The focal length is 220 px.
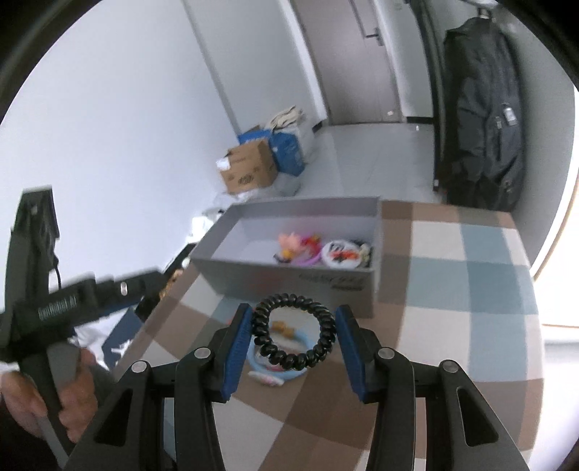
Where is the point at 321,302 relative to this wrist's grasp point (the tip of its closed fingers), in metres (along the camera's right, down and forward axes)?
(0.021, 0.005, 0.053)

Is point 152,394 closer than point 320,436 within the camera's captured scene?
Yes

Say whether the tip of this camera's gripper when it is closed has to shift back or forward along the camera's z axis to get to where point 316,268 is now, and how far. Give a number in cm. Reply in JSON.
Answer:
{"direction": "forward", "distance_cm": 2.4}

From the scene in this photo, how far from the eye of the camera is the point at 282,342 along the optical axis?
0.184 meters

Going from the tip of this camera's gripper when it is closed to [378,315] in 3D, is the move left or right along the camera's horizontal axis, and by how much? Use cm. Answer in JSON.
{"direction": "right", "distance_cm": 7.0}

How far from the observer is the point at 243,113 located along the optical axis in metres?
1.252

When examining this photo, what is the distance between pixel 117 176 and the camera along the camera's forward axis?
2.229ft

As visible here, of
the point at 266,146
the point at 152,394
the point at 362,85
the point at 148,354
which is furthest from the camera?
the point at 362,85

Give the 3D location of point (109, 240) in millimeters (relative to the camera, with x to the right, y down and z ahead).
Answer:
(-786, -49, 698)

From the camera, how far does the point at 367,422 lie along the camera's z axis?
0.115 metres

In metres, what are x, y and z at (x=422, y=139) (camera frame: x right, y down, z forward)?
(1.047, -0.928, 1.453)

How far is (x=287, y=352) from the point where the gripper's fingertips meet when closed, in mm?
69

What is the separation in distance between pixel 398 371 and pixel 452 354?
0.375 ft

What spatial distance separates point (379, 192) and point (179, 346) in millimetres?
1087

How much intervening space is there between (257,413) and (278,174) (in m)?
1.206

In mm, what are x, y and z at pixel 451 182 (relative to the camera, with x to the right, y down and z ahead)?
(347, -156, 392)

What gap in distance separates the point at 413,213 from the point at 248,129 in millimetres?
1399

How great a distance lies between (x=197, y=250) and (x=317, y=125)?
2418 millimetres

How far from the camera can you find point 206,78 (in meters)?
0.908

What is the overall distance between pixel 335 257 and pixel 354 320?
0.124m

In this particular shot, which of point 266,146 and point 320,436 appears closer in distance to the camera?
point 320,436

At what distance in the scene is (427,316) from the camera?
0.160 meters

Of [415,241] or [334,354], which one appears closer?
[334,354]

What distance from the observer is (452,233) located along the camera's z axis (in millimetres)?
211

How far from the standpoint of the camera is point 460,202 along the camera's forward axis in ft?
1.268

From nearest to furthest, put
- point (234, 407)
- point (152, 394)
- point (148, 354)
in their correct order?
point (152, 394) → point (234, 407) → point (148, 354)

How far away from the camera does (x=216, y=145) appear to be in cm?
110.3
